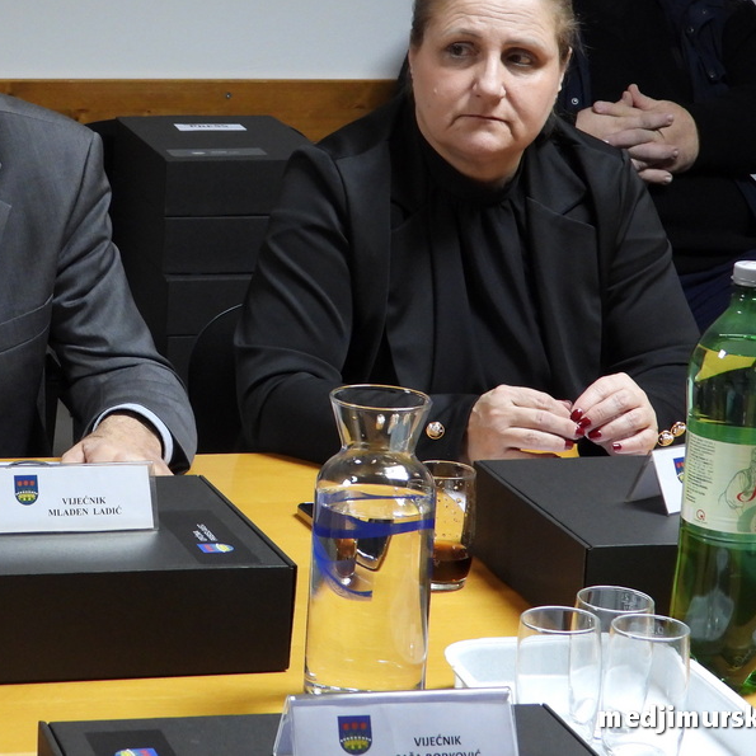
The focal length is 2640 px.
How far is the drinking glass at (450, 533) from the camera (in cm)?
225.6
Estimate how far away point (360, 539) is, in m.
1.96
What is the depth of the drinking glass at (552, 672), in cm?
186.6
